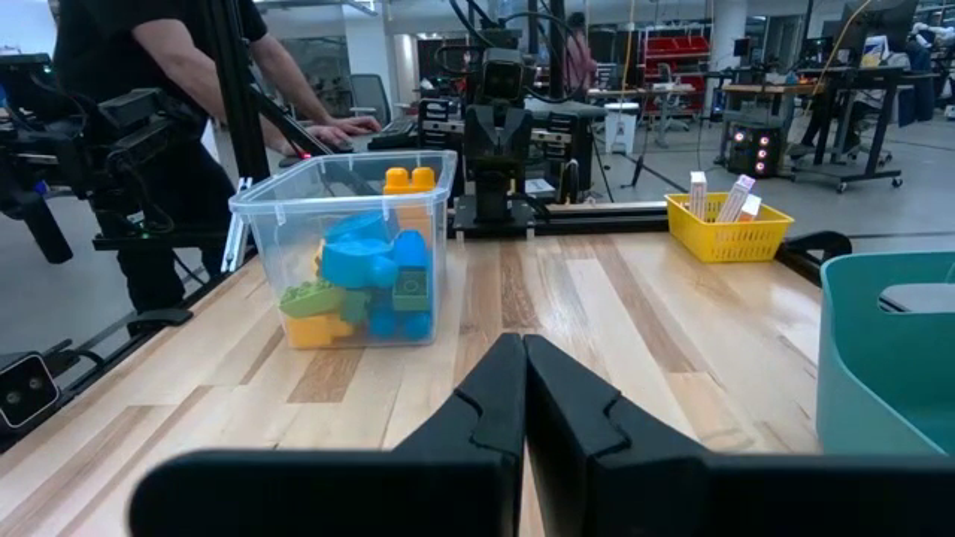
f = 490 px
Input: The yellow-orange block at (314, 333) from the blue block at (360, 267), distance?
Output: approximately 0.087 metres
